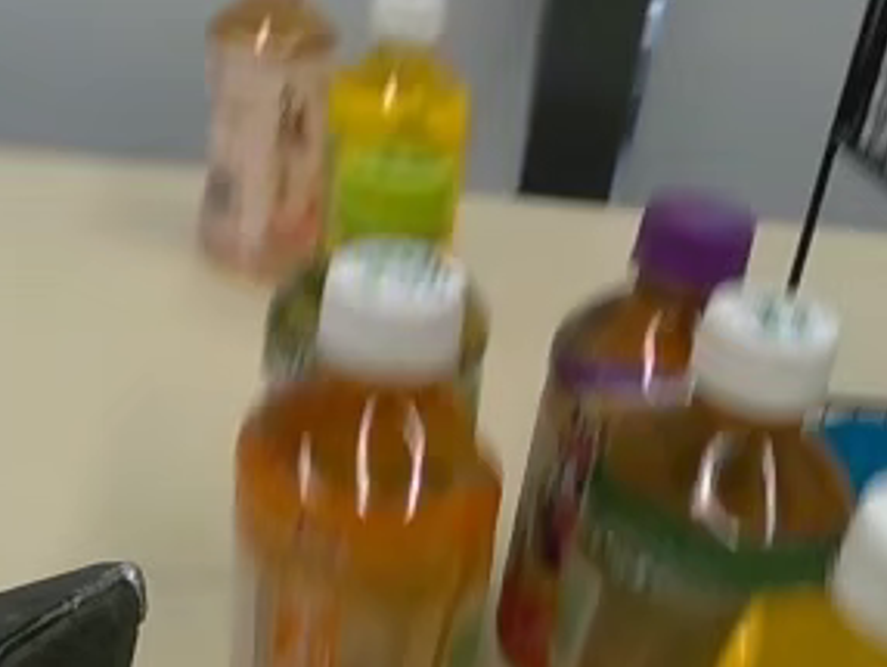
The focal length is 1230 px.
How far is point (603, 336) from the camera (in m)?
0.329
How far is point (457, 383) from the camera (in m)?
0.271
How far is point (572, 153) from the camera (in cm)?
79.4
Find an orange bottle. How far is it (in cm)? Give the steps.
Pixel: (367, 473)
Edge pixels: (238, 545), (493, 557)
Span in the image = sqrt((493 - 238)^2 + (557 - 545)^2) = 255 px
Physical span ≈ 5.7 cm
Depth = focal length * physical span / span in the image = 1230 * 5.7 / 255 = 27.5 cm
